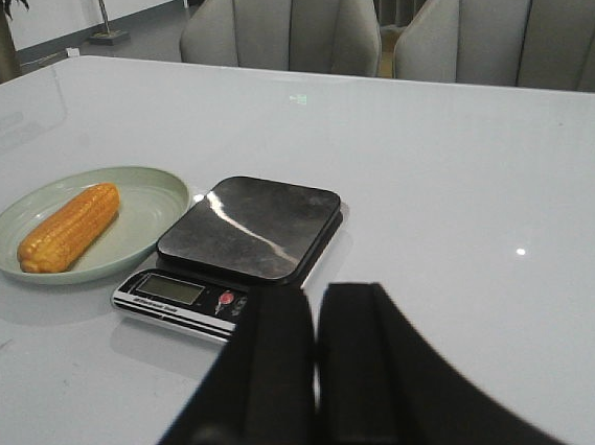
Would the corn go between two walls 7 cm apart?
Yes
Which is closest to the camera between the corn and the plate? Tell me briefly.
Between the corn and the plate, the lens is nearest to the corn.
